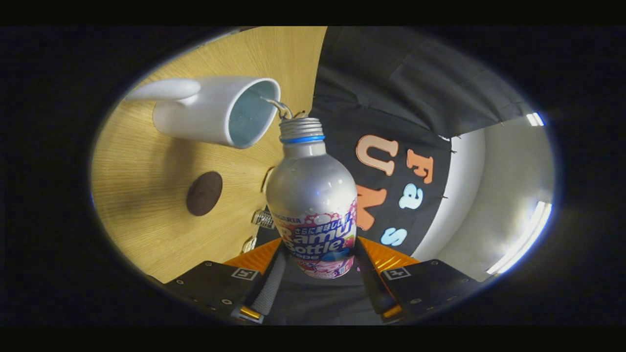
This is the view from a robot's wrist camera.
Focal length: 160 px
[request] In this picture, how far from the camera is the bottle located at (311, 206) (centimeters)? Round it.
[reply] 9cm
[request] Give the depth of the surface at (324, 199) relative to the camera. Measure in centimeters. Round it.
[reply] 9cm
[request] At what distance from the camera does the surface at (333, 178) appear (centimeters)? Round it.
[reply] 10cm
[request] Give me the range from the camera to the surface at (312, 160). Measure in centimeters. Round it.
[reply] 10cm
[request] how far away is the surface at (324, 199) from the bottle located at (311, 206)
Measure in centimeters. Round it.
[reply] 1cm
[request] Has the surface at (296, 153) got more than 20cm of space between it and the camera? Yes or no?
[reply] no
